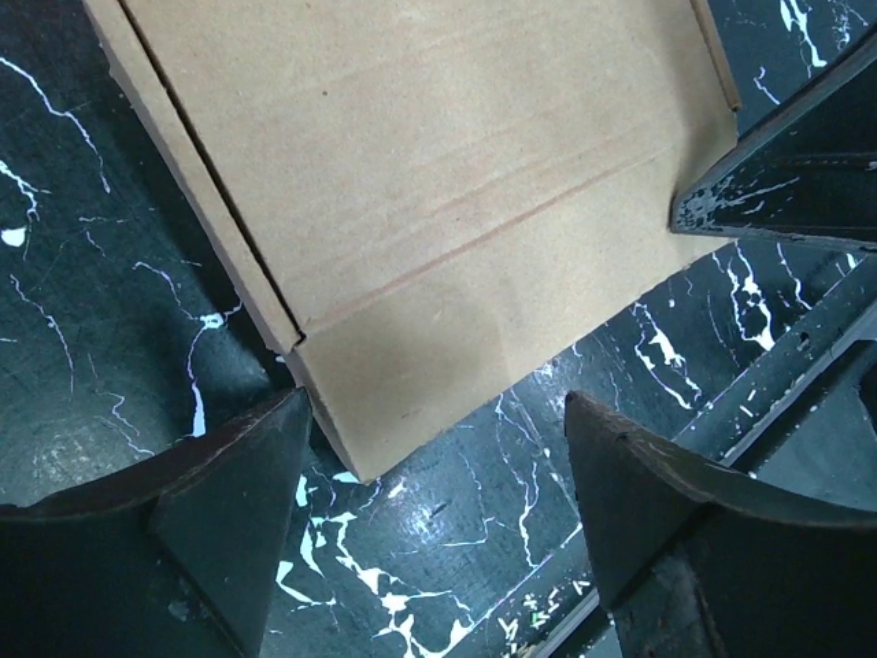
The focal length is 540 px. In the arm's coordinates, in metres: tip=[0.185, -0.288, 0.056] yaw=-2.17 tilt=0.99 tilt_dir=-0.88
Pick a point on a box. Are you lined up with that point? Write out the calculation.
Box: pixel (430, 185)
Going straight down, the gripper lands at: (428, 402)
Error right in the image ≈ -0.005 m
Error up in the image ≈ 0.058 m
Image right, in the arm's axes = (cos(yaw), sin(yaw)) = (cos(-2.17), sin(-2.17)) = (-0.564, -0.826)
Image up, in the arm's axes = (-sin(yaw), cos(yaw)) = (0.826, -0.564)
Move = error right × image right + error up × image up = -0.005 × (-0.564, -0.826) + 0.058 × (0.826, -0.564) = (0.051, -0.029) m
Target = tip + move = (0.185, -0.288) + (0.051, -0.029) = (0.236, -0.317) m
Length of the move = √(0.051² + (-0.029)²) = 0.059 m
Lined up (within 0.02 m)? 0.059 ≥ 0.02, so no
